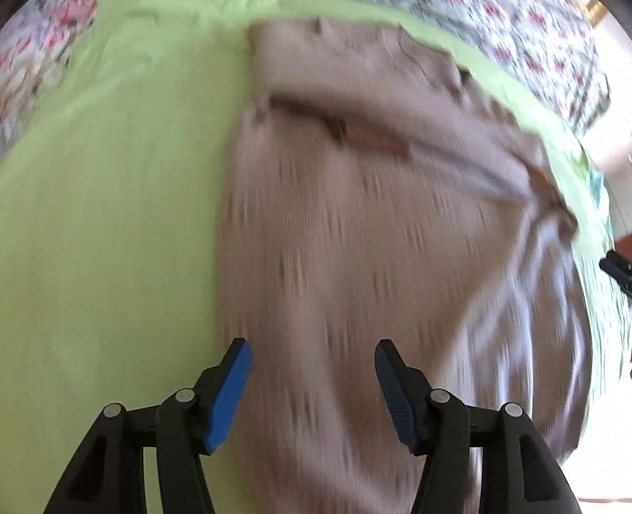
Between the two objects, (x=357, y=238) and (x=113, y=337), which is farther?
(x=357, y=238)

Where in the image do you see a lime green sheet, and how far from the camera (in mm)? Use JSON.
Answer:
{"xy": [102, 223], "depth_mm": 115}

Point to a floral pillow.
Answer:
[17,85]

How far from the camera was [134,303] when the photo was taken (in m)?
0.11

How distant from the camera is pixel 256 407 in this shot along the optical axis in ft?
0.35

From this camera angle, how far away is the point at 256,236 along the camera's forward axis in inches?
5.45

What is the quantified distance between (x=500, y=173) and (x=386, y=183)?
0.18 metres

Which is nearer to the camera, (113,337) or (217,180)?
(113,337)

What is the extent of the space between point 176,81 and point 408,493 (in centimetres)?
34.7

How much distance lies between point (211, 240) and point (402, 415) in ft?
0.39

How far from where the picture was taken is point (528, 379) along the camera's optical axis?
166 mm

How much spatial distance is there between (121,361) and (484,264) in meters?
0.25

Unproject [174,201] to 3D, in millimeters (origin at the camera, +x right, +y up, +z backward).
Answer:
(-79, 33, -132)

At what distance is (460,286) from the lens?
165 mm

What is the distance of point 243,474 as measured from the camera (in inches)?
3.65

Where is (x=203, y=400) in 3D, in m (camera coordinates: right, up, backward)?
(-0.035, -0.043, -0.068)

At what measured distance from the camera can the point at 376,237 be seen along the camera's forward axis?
0.16m

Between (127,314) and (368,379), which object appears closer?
(127,314)

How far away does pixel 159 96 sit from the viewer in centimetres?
15.7

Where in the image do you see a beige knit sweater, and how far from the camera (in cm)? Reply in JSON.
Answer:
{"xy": [361, 244], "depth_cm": 15.3}
